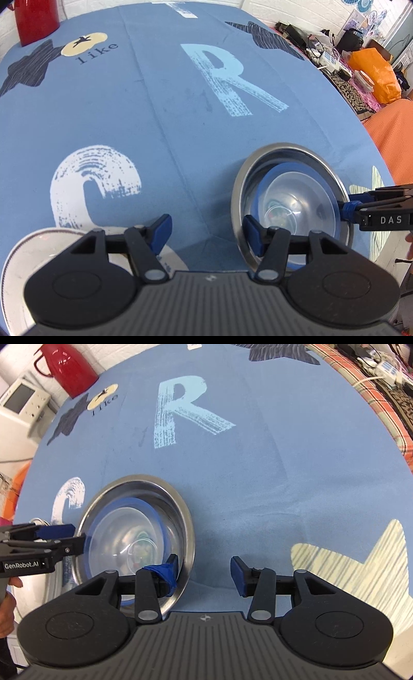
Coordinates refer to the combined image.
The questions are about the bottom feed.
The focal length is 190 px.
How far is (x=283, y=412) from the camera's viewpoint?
22.6 cm

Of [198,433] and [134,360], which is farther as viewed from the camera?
[134,360]

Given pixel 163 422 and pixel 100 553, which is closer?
pixel 100 553

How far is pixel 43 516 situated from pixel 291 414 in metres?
0.479

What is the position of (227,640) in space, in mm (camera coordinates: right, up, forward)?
(6, -37, 46)

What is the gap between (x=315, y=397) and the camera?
0.223m

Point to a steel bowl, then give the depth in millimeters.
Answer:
(190,524), 136 millimeters

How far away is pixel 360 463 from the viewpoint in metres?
0.173

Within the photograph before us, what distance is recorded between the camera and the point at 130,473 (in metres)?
0.252

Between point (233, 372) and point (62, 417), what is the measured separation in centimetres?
58.3

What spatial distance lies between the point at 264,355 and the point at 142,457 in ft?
1.125

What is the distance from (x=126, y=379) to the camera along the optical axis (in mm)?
408

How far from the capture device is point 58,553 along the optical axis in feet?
0.457

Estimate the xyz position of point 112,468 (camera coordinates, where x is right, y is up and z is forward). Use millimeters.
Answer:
(-145, 67, 269)

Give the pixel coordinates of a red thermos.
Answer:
(69, 367)

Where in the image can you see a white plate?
(35, 592)

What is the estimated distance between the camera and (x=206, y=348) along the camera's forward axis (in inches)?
14.58

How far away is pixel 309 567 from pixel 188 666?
0.157 m

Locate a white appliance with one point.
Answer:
[20, 401]

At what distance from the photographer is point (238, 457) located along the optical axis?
21.6cm

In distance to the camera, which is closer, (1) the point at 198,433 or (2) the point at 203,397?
(1) the point at 198,433
